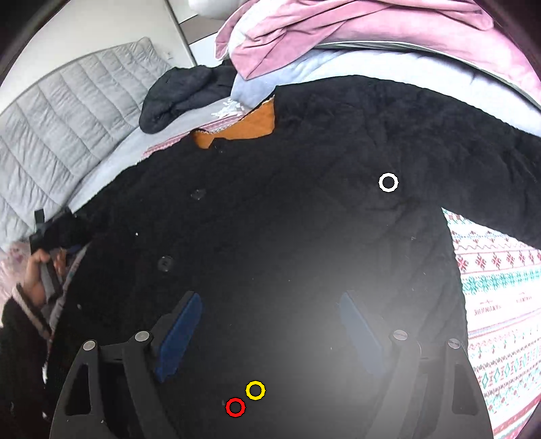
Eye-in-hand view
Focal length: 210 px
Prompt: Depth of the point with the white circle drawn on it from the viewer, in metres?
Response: 0.217 m.

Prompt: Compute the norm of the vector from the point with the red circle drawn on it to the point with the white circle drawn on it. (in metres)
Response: 0.279 m.

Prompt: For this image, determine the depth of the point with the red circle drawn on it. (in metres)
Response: 0.121 m.

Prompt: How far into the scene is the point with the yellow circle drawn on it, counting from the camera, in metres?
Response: 0.128 m.

